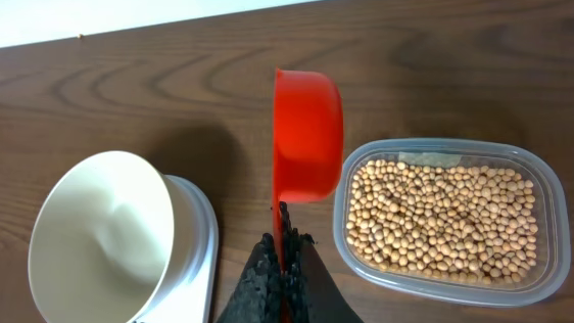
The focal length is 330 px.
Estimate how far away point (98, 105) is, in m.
0.50
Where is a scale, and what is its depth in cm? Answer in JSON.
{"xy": [179, 315], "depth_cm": 34.1}
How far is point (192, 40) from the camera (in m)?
0.48
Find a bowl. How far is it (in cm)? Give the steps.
Location: (422, 151)
Edge pixels: (445, 299), (460, 139)
Size in the image = sqrt((460 - 445)^2 + (299 - 139)^2) = 161 px
True size: about 12.2 cm
Distance from the camera = focal length * true size / size in the image = 330 * 12.2 / 161 = 25.0 cm
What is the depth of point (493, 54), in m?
0.34
